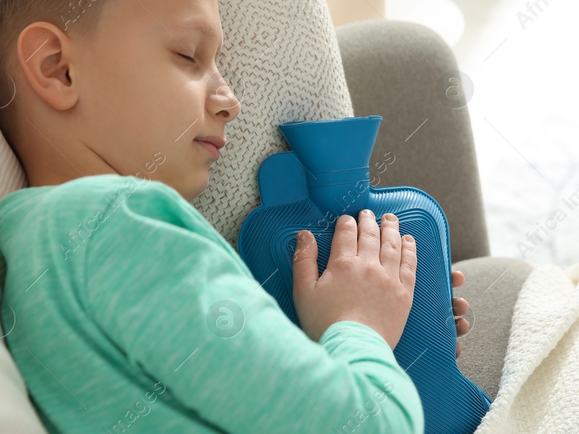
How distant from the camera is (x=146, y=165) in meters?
0.76

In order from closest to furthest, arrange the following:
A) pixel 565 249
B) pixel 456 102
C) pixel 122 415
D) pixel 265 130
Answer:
pixel 122 415, pixel 265 130, pixel 456 102, pixel 565 249

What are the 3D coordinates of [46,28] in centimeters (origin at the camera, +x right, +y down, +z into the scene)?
(-23, -18, 73)

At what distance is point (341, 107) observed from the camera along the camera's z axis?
944mm

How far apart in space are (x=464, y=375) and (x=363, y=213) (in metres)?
0.25

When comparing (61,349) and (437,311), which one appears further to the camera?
(437,311)

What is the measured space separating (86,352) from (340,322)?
0.23m

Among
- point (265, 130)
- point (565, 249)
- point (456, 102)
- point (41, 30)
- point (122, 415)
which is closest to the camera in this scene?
point (122, 415)

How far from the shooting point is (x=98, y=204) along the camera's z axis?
598mm

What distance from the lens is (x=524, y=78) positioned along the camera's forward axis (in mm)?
2179

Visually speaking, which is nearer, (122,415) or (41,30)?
(122,415)

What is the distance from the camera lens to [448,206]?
117 centimetres

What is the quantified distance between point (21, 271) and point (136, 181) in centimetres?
12

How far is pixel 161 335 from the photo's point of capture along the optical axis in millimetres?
564

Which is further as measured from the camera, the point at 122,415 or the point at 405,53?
the point at 405,53

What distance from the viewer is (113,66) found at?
0.72 m

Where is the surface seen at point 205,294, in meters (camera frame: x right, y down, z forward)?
(-0.06, 0.06, 0.57)

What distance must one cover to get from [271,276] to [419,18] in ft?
2.84

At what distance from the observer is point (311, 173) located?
2.86ft

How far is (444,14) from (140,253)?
1.08 meters

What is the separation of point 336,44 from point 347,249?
32cm

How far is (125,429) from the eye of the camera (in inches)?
23.4

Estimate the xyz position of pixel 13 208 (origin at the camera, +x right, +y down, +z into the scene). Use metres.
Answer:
(-0.24, -0.01, 0.68)
